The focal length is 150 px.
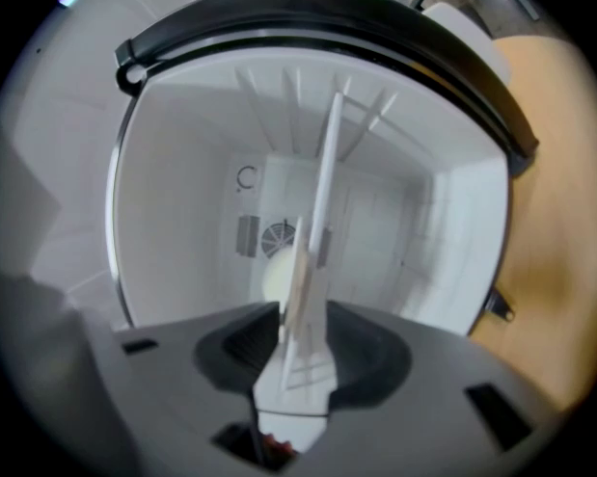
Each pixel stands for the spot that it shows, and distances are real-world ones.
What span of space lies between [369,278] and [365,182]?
200 millimetres

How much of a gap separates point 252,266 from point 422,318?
0.328 m

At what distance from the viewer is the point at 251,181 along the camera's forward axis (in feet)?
0.876

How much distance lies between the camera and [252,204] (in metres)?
0.276

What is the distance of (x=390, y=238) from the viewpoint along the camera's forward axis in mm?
276

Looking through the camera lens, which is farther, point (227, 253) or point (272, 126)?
point (227, 253)

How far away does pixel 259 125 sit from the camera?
15.4 centimetres

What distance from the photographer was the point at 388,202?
0.264m

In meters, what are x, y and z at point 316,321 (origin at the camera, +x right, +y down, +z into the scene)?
(0.040, 0.184, 0.297)

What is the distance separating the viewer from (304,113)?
0.121 meters

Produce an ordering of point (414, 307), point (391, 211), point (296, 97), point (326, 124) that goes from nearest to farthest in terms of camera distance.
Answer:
point (296, 97), point (326, 124), point (414, 307), point (391, 211)

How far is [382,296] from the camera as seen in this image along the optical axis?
29.1cm

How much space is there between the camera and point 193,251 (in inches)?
8.23

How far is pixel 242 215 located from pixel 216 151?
13.0 centimetres

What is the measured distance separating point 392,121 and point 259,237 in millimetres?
274

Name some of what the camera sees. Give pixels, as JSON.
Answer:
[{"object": "plate", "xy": [276, 274]}]

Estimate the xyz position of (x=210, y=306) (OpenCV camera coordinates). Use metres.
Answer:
(-0.186, 0.147, 0.267)

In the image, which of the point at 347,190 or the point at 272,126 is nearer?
the point at 272,126
